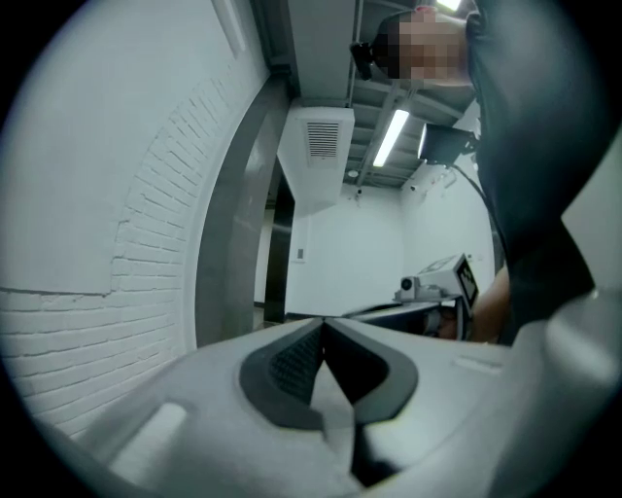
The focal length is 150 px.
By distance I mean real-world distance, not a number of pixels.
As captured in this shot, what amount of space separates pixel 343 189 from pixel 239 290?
3.361 metres

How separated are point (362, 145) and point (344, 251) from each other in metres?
2.171

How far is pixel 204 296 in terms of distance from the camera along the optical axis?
2.268 ft

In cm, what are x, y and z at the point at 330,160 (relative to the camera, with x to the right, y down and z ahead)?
(22.7, -127.5, 194.7)

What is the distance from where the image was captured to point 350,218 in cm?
337.5

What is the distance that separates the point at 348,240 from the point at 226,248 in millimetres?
2866

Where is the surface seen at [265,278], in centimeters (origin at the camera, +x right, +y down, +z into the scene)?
(-112.9, 69.0, 322.0)

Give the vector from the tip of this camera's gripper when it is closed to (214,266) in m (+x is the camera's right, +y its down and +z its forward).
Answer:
(-0.566, 0.049, 0.606)

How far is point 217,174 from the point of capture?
794 millimetres

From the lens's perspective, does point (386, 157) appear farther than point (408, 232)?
No

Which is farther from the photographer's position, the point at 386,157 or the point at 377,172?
the point at 377,172

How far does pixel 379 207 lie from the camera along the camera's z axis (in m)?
3.352

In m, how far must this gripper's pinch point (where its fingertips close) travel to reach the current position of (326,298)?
3.255

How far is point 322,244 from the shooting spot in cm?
335.4

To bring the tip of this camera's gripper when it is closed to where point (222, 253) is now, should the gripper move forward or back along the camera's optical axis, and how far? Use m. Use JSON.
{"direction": "forward", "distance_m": 0.618}

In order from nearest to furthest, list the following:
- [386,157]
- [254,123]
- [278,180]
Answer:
[254,123]
[386,157]
[278,180]

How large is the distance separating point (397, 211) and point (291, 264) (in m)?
2.878

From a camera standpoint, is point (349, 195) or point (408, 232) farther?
point (349, 195)

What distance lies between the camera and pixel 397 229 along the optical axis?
324.7cm

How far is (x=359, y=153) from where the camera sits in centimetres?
239.4

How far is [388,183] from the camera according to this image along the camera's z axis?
3.271 m

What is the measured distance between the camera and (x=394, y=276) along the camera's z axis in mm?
3109

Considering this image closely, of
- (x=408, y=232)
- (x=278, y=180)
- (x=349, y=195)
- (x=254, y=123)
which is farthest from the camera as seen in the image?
(x=349, y=195)

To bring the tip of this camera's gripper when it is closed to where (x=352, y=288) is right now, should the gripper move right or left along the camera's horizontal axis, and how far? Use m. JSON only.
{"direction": "right", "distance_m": 0.816}

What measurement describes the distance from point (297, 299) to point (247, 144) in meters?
3.033

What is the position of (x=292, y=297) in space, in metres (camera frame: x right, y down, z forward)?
(-0.529, 1.112, 3.232)

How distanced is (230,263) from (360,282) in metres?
2.898
